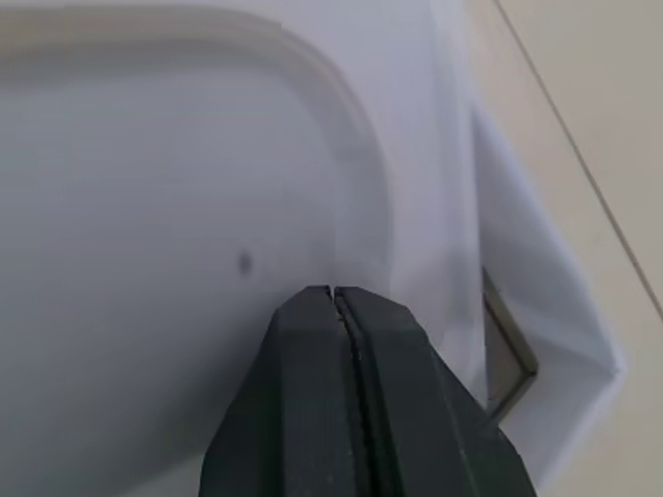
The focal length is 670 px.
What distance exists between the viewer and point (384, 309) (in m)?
0.083

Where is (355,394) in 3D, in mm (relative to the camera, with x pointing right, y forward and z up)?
(2, 72, -16)

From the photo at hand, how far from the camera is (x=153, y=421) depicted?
8.3 cm

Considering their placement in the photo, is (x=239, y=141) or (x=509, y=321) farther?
(x=509, y=321)

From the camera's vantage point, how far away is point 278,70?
94 millimetres

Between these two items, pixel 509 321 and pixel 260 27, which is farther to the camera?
pixel 509 321

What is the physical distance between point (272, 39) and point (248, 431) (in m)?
0.054

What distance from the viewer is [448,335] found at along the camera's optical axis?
0.118 m

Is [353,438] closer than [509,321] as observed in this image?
Yes

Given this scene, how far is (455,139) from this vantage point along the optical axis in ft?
0.377

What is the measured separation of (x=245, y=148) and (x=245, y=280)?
1.8 centimetres

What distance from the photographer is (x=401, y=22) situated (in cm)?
10.8

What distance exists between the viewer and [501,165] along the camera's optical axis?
0.390 ft

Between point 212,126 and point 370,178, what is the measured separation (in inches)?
1.08

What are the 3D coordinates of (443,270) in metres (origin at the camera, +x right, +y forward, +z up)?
(0.019, 0.115, -0.004)

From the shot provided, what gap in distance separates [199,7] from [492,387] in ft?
0.271

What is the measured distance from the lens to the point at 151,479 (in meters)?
0.083

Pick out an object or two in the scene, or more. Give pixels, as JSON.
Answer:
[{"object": "thin white moulded insert", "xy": [44, 282]}]
